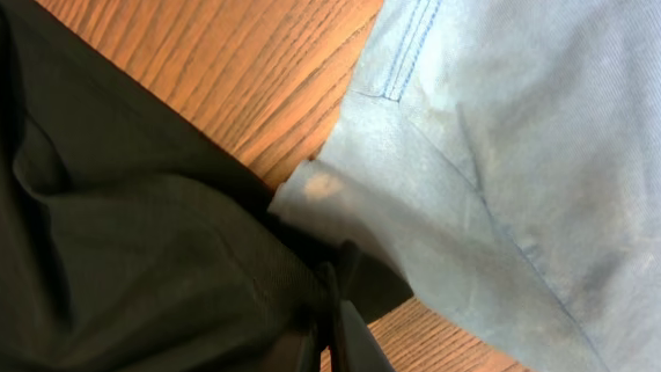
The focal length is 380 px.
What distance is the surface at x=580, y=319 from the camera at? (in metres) 0.161 metres
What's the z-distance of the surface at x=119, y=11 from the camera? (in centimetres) 19.7 centimetres
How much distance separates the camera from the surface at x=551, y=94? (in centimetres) 14.8 centimetres
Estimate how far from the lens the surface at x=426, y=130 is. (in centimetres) 16.7 centimetres
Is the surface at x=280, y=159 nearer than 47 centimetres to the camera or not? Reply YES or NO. YES
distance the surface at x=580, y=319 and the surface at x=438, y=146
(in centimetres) 9.5 centimetres
